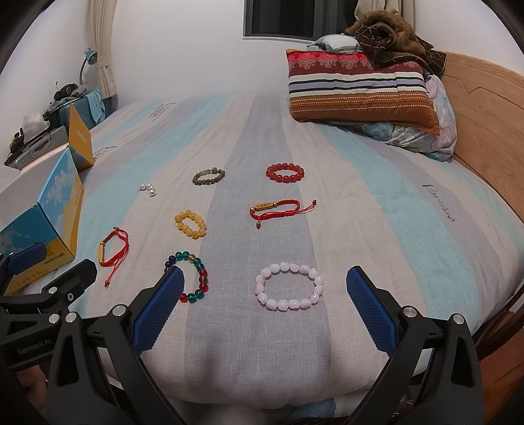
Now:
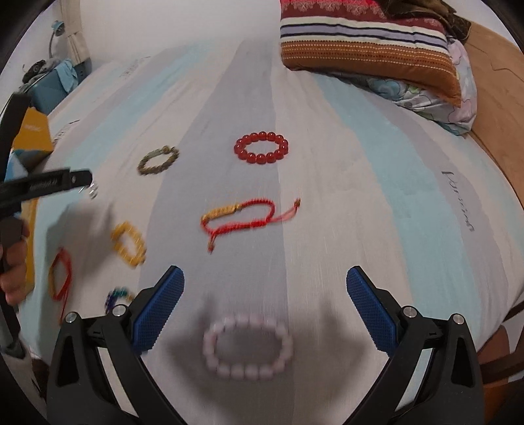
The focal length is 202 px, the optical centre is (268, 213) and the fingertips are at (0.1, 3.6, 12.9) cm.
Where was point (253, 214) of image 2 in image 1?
[285, 208]
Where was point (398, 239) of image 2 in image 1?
[389, 224]
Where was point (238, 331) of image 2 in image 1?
[281, 274]
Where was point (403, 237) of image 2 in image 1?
[392, 223]
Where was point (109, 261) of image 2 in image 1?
[171, 235]
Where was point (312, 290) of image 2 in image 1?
[331, 251]
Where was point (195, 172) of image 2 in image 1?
[240, 185]
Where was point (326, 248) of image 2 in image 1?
[337, 229]
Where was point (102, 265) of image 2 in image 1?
[164, 238]
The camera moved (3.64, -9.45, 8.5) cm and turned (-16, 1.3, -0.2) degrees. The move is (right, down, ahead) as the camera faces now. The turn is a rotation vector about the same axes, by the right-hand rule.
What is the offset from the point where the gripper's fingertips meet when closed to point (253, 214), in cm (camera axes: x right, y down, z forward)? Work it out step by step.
Same point in image 1: (285, 208)
Lens distortion: small
With the camera's turn undone = (285, 208) rotated by (16, -1.3, 0.2) degrees = (281, 150)
Disparity in y = 150 − 214 = -64 px
Pixels from centre = 150 − 213 = -63 px
Depth = (focal length × move down − pixels from centre × move ahead) / disparity = (202 × (-9.45) − (-63) × 8.5) / (-64) = (-1908.9 − (-535.5)) / (-64) = -1373.4 / (-64) = 21.5 cm
Right of the camera = (x − centre x) × depth / focal length = (253 − 268) × 21.5 / 202 = -1.6 cm
Down from the camera = (y − centre y) × depth / focal length = (214 − 213) × 21.5 / 202 = 0.1 cm
From the fingertips = (right, down, depth) − fingertips = (-1.6, 0.1, 21.5) − (0.1, 3.6, 12.9) = (-1.7, -3.5, 8.6) cm
If I closed now, would that point be between the fingertips? no
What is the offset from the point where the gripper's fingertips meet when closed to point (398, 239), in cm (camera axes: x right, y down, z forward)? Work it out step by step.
Same point in image 1: (389, 224)
Lens distortion: significant, but it mostly cancels in the depth
With the camera's turn undone = (389, 224) rotated by (16, -1.3, 0.2) degrees = (386, 167)
Disparity in y = 167 − 239 = -72 px
Pixels from centre = 167 − 213 = -46 px
Depth = (focal length × move down − pixels from centre × move ahead) / disparity = (202 × (-9.45) − (-46) × 8.5) / (-72) = (-1908.9 − (-391)) / (-72) = -1517.9 / (-72) = 21.1 cm
Right of the camera ≈ 16.2 cm
Down from the camera ≈ 3.3 cm
From the fingertips = (right, down, depth) − fingertips = (16.2, 3.3, 21.1) − (0.1, 3.6, 12.9) = (16.1, -0.3, 8.2) cm
If I closed now, would that point be between the fingertips? no
